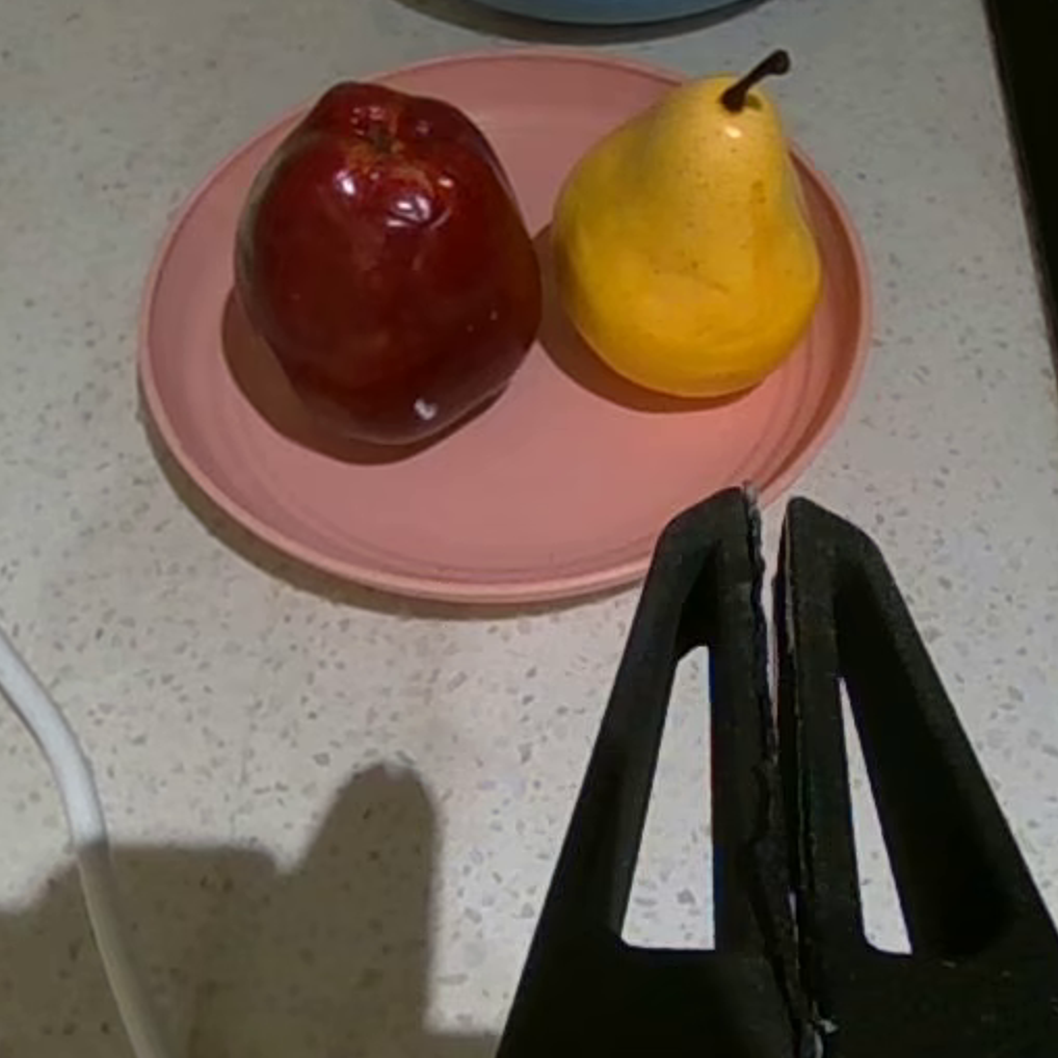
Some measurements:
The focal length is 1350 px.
breadth of the pear at (x=684, y=246): 2.4 inches.
the apple at (x=389, y=267)_width: 2.7 inches.
